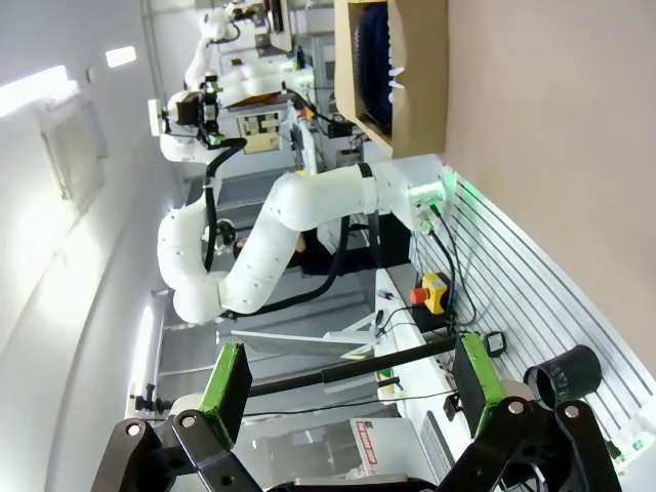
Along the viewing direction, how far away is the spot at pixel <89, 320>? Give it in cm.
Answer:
247.2
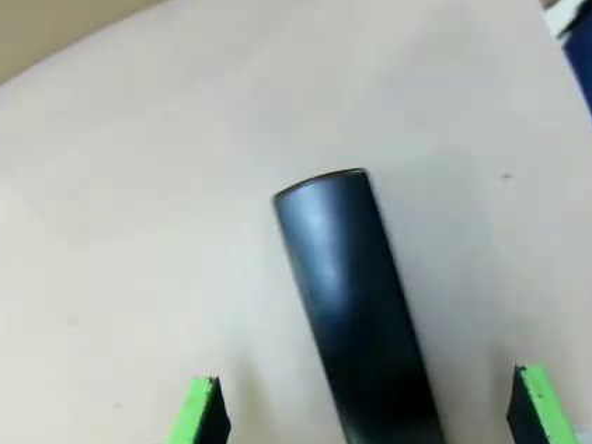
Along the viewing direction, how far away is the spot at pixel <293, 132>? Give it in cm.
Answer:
19.5
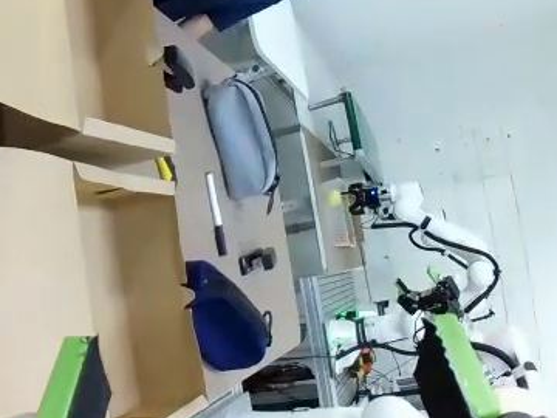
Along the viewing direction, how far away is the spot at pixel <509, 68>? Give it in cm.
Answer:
338.4
